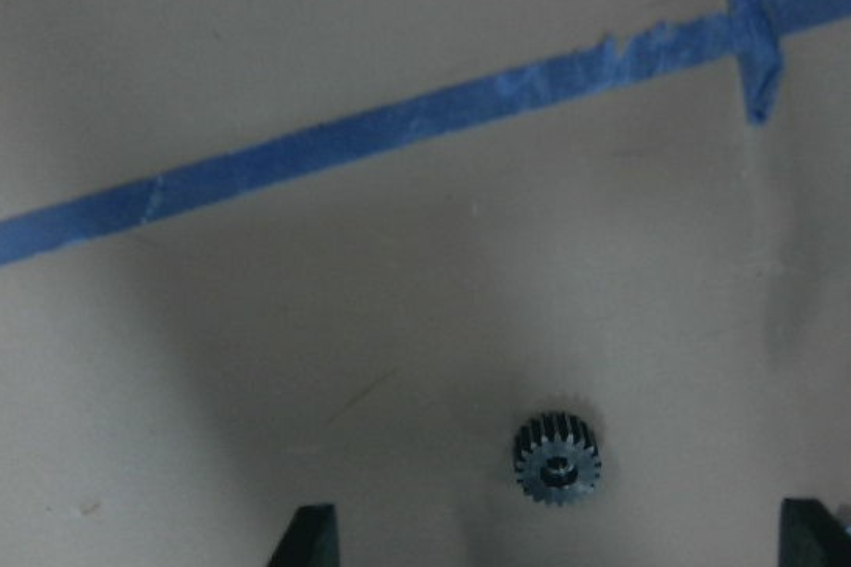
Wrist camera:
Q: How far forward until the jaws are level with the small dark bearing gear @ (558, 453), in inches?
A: 0.8 inches ahead.
